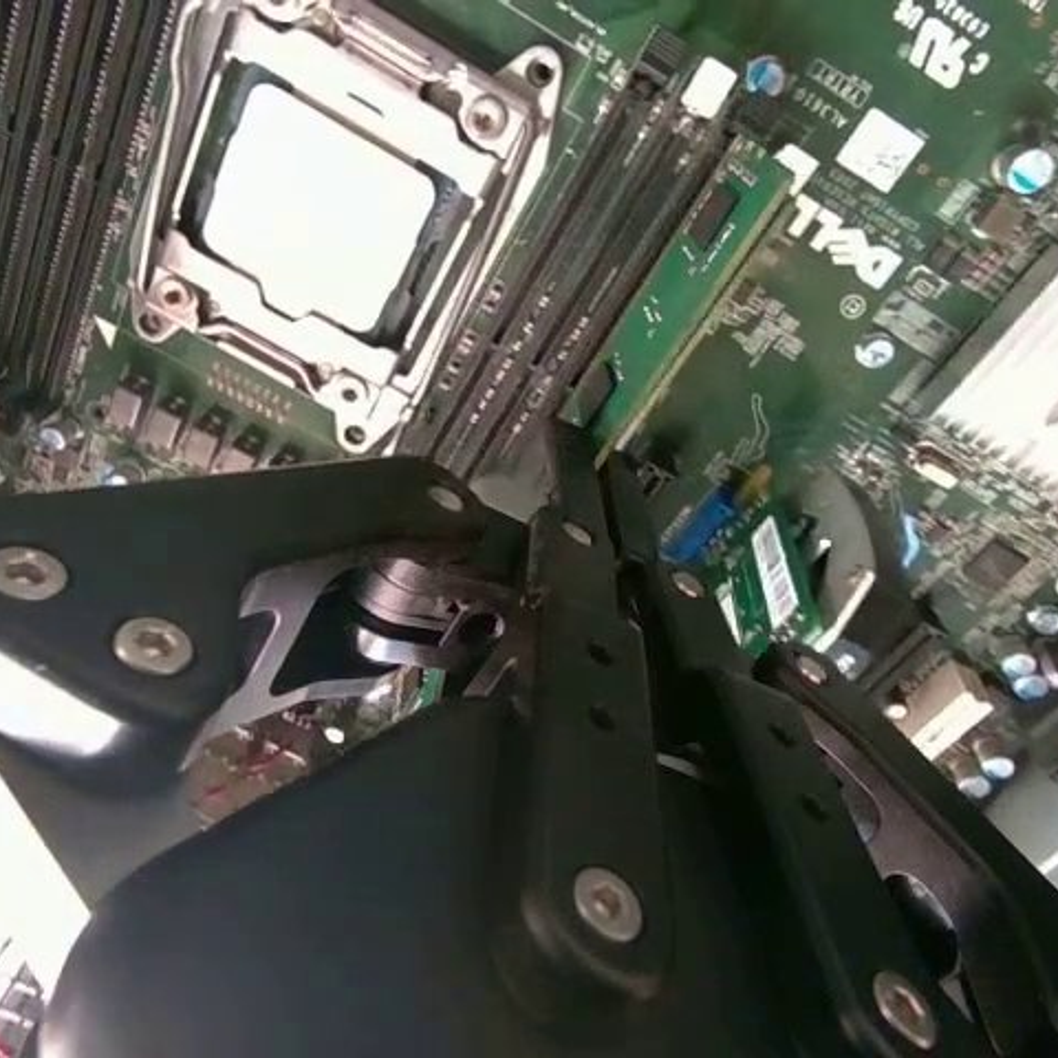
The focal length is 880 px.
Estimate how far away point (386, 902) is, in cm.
6.6
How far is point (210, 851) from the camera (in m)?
0.064
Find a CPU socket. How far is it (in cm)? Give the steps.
Position in the image: (327, 203)
Opposite edges: (157, 174), (495, 260)
Size in the image = √((495 − 157)² + (260 − 174)²) = 349 px
True size ≈ 7.7 cm
Distance from the camera = focal length × true size / size in the image = 880 × 7.7 / 349 = 19.4 cm
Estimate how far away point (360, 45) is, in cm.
17.2
